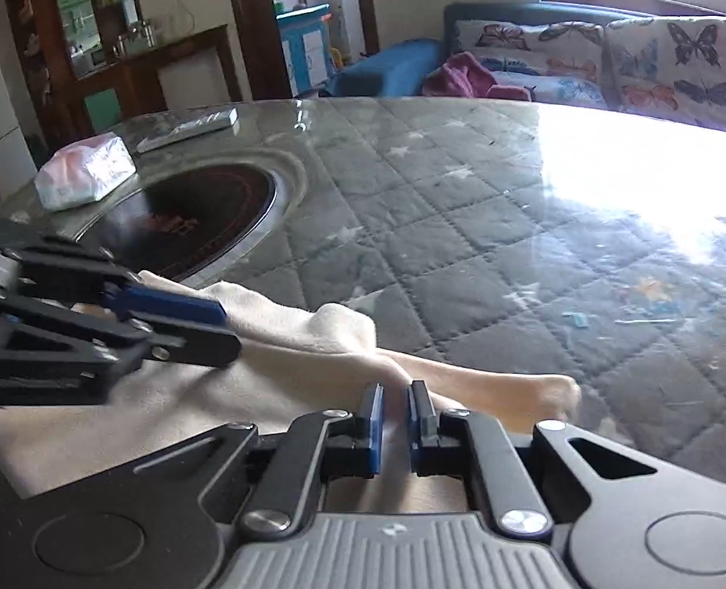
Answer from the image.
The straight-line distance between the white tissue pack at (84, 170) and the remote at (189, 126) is 189 millimetres.
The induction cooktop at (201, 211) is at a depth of 380 millimetres.
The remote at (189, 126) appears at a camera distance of 571 millimetres.
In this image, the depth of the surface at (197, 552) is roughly 48 millimetres.
